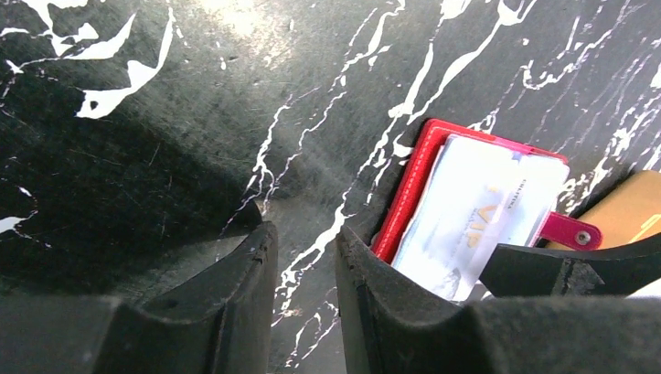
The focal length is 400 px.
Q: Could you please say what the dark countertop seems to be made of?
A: Polished marble or similar stone
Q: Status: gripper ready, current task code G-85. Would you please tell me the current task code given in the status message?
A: G-85
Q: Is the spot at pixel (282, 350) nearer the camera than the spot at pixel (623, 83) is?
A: Yep.
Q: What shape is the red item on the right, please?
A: It is roughly rectangular, with rounded corners.
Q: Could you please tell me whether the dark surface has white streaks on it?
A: Yes, white streaks run across the dark surface.
